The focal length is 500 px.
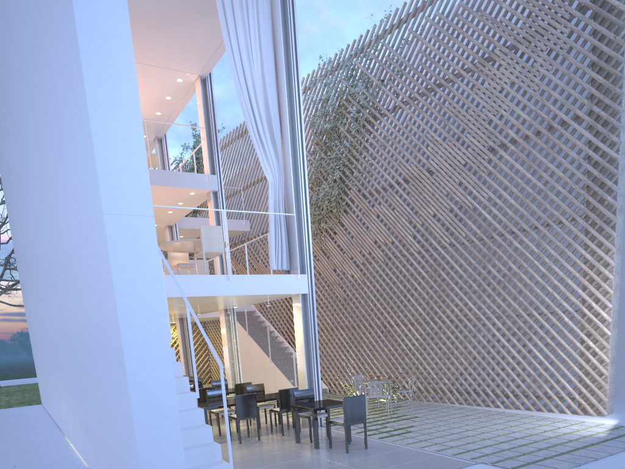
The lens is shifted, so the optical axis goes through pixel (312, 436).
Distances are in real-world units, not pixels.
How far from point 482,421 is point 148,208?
3409mm

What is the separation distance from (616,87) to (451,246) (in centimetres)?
180

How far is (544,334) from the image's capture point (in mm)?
4614

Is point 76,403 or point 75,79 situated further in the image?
point 76,403

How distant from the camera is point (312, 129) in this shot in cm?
639

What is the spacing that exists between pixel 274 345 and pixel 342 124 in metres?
3.06

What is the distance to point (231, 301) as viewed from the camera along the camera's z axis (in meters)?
4.91

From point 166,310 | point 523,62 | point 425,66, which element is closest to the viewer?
point 166,310

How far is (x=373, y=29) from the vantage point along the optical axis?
558cm

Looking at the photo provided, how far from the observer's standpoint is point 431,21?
4943 mm

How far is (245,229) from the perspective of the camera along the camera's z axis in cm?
813

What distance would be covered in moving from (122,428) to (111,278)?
679 millimetres

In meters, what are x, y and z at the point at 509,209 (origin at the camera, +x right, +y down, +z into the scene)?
(1.84, -2.12, 4.68)

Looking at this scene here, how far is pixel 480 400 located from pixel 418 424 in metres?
1.15

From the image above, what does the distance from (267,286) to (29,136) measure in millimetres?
1969

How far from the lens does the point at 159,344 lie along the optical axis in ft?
6.79

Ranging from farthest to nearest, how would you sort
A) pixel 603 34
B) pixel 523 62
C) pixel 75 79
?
pixel 523 62
pixel 603 34
pixel 75 79

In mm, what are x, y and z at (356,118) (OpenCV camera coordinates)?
(519, -3723, 5886)

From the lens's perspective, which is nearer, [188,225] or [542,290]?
[542,290]

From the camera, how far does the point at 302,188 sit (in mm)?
4343

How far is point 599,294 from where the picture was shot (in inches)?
165

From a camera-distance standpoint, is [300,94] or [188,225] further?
[188,225]

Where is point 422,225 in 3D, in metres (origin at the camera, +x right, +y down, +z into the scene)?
(1.20, -2.31, 5.49)
